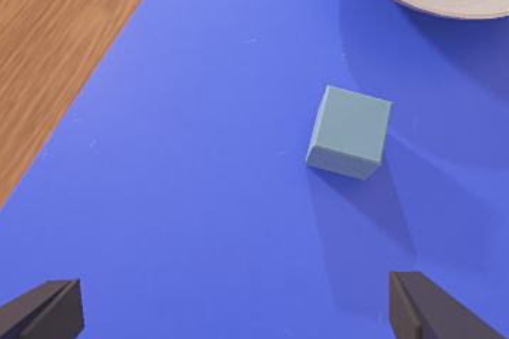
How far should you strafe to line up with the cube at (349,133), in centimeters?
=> It comes to 5.2 cm to the right.
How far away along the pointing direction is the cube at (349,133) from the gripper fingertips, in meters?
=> It's 0.121 m.
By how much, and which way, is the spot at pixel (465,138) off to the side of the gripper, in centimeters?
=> I'd say 13.6 cm to the right.
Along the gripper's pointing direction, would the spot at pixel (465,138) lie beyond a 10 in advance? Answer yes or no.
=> No.
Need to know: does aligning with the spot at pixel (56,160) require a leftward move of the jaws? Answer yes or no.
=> Yes.
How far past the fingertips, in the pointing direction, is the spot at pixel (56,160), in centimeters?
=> 13.8 cm along the approach axis.
